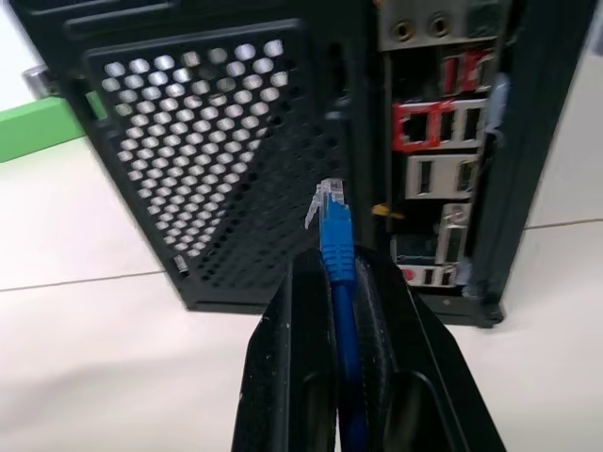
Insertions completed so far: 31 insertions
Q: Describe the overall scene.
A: A black gripper holds a blue cable with a clear plug, pointing toward a black case. The case has a perforated panel on the left and a column of metal-framed ports on the right, some of them red. It stands on a pale surface, with a bright green object at the left edge.
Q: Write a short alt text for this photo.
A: A black gripper holds a blue network cable in front of a black case with a panel of ports.
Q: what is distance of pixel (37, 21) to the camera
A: The camera sees pixel (37, 21) at a depth of 5.2in.
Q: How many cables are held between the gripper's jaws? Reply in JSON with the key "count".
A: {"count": 1}
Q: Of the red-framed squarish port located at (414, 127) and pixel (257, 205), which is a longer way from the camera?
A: Given the red-framed squarish port located at (414, 127) and pixel (257, 205), the farther one from the lens is pixel (257, 205).
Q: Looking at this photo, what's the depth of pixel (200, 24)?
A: The distance from the camera to pixel (200, 24) comes out to 5.0in.
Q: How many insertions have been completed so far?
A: So far, 31 insertions have been completed.
